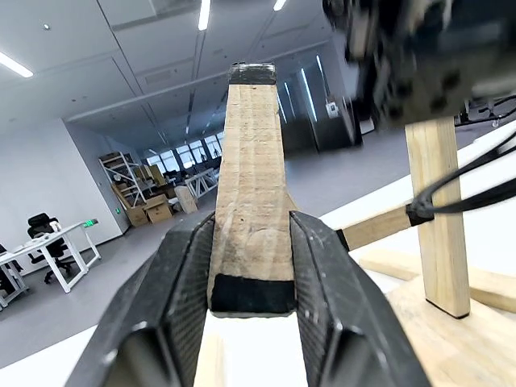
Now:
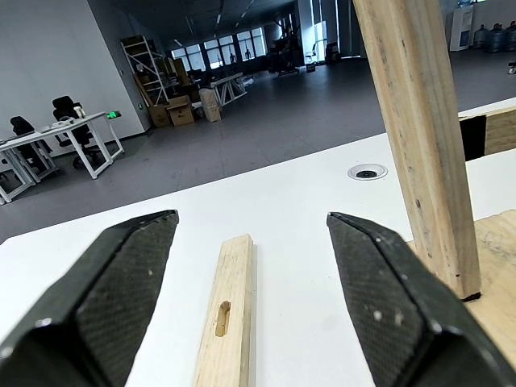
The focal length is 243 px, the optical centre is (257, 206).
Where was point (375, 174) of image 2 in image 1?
hidden
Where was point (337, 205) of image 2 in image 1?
hidden
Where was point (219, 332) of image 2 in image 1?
out of view
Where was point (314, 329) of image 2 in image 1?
out of view
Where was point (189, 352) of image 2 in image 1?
out of view
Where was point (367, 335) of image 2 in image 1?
on the gripper
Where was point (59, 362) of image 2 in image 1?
on the gripper
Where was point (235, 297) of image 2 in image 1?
out of view
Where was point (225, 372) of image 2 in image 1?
out of view
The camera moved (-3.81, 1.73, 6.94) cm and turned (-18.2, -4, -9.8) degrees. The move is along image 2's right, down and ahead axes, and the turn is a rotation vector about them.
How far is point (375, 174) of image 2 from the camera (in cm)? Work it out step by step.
Match in image 1: hidden, so can't triangulate
Depth ≈ 38.2 cm
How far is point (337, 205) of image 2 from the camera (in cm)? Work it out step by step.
Match in image 1: hidden, so can't triangulate
Depth ≈ 33.8 cm
